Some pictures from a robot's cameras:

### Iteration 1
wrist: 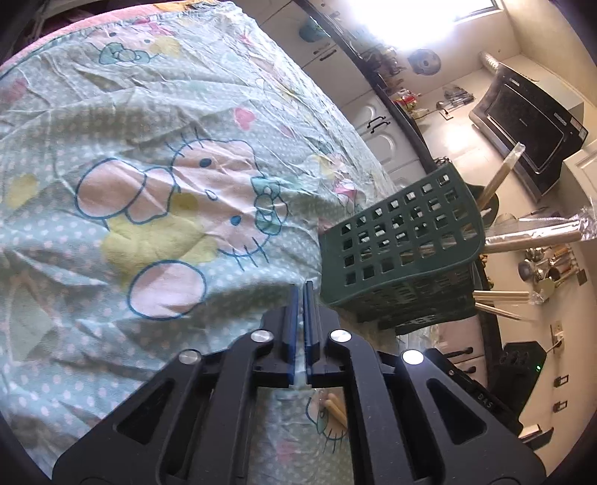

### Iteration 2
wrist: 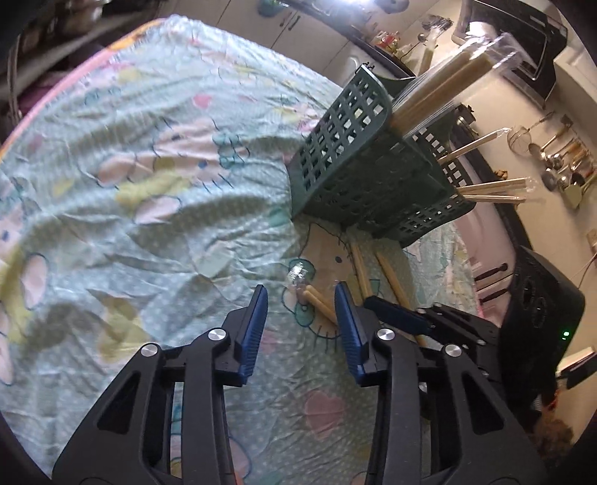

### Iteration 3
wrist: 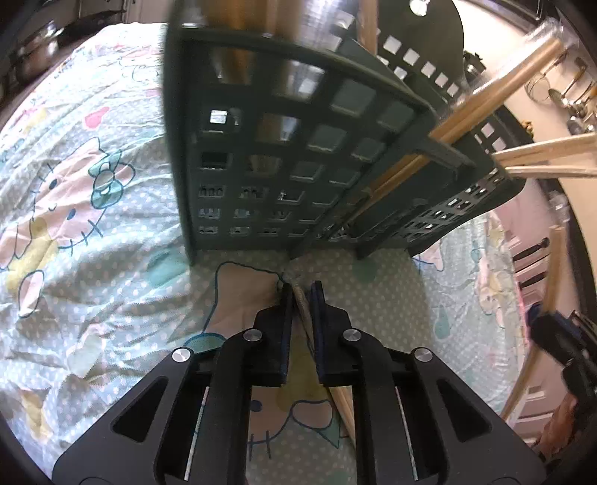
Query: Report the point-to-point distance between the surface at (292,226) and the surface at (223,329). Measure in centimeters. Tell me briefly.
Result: They're about 6 cm apart.
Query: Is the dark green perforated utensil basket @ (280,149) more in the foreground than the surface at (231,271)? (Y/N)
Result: Y
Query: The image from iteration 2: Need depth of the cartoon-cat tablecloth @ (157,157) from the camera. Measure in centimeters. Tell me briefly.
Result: The camera is 14 cm from the cartoon-cat tablecloth @ (157,157).
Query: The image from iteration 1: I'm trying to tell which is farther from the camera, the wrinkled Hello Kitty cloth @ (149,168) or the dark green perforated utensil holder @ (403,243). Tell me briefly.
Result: The dark green perforated utensil holder is farther.
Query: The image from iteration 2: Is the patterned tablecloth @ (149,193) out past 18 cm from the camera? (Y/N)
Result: N
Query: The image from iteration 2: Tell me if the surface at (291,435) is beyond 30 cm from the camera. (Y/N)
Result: N
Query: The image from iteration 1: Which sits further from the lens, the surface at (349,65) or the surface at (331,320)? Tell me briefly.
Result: The farther one is the surface at (349,65).
